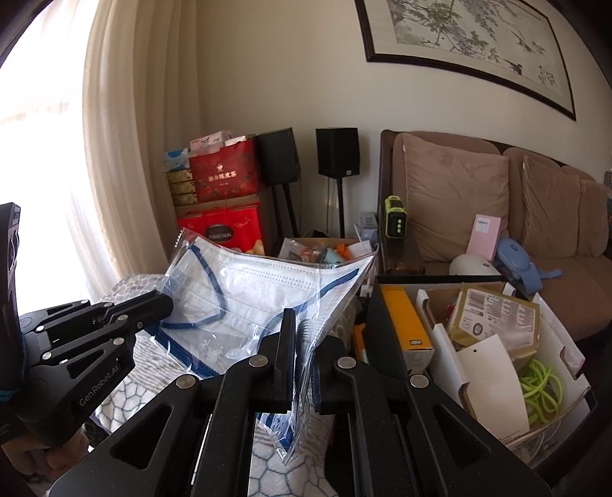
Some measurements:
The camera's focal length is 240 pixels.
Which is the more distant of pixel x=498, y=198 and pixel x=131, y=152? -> pixel x=498, y=198
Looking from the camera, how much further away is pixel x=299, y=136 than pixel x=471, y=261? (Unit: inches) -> ~19 inches
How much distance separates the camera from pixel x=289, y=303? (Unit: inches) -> ~6 inches
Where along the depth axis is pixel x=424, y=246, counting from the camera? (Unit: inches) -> ~32 inches
